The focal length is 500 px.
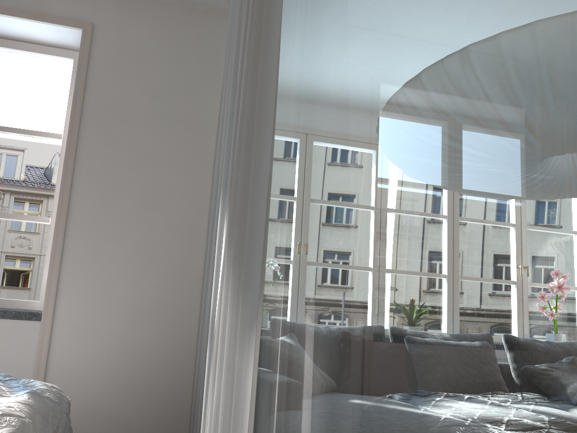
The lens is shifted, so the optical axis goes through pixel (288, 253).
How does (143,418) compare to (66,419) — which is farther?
(143,418)

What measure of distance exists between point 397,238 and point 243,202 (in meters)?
0.64

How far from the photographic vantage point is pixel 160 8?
3.10 m

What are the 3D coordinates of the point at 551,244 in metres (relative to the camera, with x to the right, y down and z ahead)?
(0.19, -0.01, 0.37)

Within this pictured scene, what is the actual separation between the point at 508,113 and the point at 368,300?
34cm

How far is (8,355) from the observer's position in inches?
103

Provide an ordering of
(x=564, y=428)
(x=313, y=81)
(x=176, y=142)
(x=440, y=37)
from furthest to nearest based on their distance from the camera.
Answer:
(x=176, y=142) → (x=313, y=81) → (x=440, y=37) → (x=564, y=428)

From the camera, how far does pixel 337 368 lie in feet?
2.64

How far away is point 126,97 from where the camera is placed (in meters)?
2.97

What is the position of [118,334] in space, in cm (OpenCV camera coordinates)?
(-94, 44, 276)

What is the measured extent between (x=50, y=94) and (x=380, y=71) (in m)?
32.4

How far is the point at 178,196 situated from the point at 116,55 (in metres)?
0.94

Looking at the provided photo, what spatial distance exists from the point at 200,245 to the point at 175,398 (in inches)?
34.4

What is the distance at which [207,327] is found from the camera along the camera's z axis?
1911 millimetres

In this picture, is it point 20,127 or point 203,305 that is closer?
point 203,305

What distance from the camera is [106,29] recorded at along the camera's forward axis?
3.00 m

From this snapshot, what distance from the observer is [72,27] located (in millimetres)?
2951

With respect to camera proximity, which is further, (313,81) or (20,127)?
(20,127)

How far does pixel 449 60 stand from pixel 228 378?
2.70ft

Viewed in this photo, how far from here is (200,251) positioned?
2928 millimetres

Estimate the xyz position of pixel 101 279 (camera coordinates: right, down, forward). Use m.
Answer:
(-1.04, 0.14, 2.78)

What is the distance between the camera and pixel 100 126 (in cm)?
291

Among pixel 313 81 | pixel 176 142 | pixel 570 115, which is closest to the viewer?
pixel 570 115
